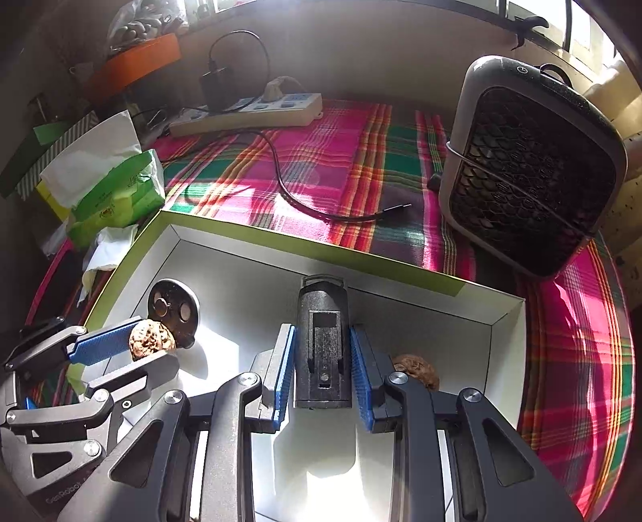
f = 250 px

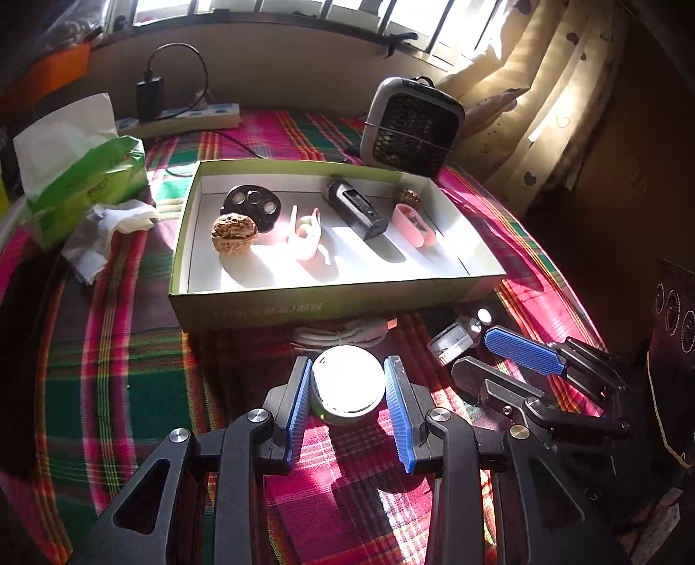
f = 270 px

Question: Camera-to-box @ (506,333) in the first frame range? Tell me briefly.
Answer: Estimated at 3.9 inches.

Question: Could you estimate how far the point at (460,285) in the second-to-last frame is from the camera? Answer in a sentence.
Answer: It's roughly 4.1 inches from the lens.

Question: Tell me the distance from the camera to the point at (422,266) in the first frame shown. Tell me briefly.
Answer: Close to 5.8 inches.

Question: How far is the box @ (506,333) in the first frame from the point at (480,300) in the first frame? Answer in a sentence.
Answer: My estimate is 1.0 inches.

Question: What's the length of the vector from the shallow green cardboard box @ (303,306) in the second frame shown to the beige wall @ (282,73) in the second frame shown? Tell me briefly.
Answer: Roughly 21.1 inches.

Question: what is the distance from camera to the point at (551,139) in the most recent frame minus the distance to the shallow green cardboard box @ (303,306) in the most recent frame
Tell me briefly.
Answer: 16.5 inches more distance.

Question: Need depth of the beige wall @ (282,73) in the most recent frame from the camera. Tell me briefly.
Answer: Looks like 15.6 inches.

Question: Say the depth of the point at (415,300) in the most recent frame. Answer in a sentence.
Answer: It's 6.9 inches away.

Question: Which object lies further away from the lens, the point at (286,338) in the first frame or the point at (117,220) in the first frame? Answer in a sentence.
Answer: I think the point at (117,220) in the first frame.

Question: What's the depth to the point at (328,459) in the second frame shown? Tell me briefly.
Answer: 4.6 inches from the camera.

